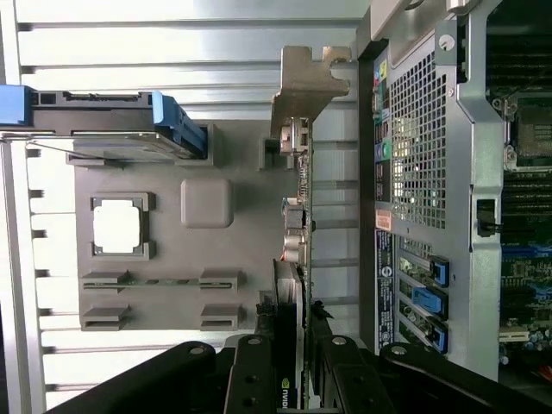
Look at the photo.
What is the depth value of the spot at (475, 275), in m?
It's about 0.179m away.
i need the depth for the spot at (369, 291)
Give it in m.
Close to 0.334m.
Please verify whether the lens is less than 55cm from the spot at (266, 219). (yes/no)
Yes.
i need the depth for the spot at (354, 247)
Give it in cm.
34.7cm from the camera.
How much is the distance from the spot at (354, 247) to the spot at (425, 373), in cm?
They're about 26.1cm apart.
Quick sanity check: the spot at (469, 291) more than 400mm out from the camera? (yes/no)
No.
